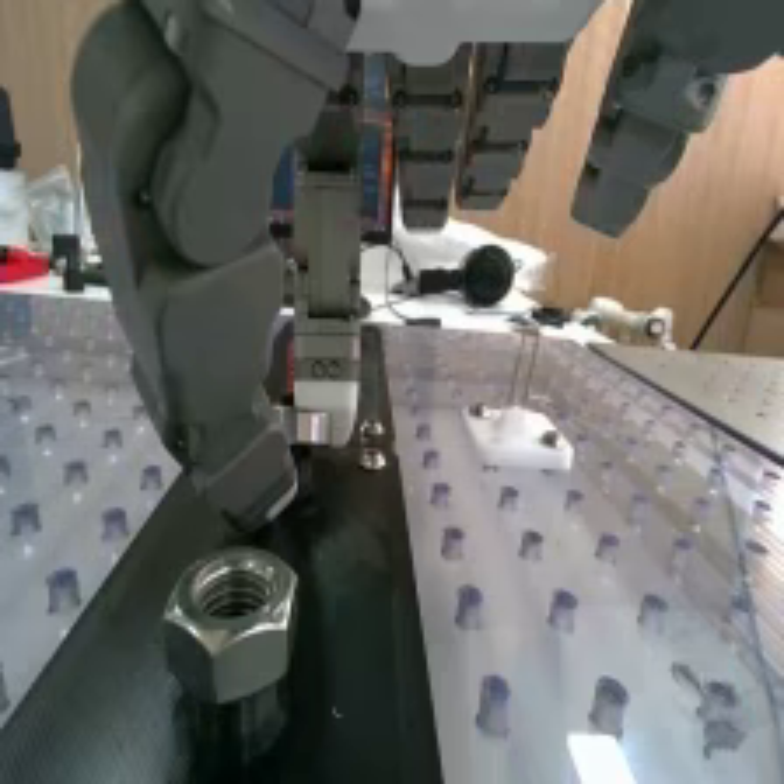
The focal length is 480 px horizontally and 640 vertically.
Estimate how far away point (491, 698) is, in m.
0.096
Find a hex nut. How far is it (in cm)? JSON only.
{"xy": [250, 635], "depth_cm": 6.9}
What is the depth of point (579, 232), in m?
2.478
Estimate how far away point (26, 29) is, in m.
2.240
